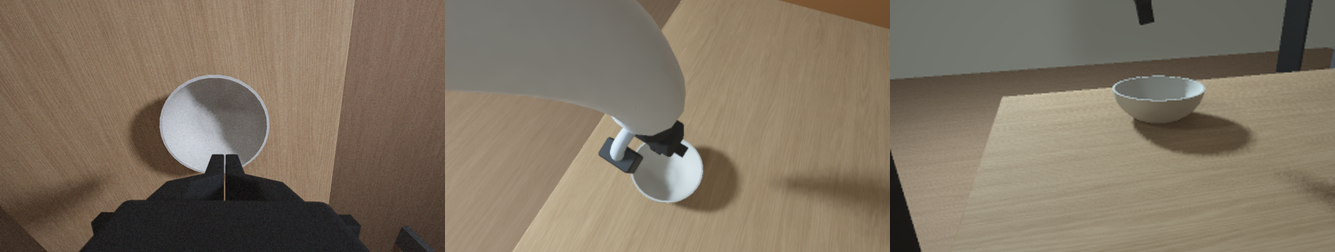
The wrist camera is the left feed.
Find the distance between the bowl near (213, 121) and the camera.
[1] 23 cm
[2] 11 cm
1
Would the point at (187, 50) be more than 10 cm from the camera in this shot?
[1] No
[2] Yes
2
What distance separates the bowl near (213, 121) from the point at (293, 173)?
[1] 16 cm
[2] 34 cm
1
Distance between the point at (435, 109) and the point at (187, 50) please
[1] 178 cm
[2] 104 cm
1
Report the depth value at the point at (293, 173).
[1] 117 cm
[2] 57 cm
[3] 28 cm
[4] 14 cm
3
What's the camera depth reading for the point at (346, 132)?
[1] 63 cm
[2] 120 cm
2
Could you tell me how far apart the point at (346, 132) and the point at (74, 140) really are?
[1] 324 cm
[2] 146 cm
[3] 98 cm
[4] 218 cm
2
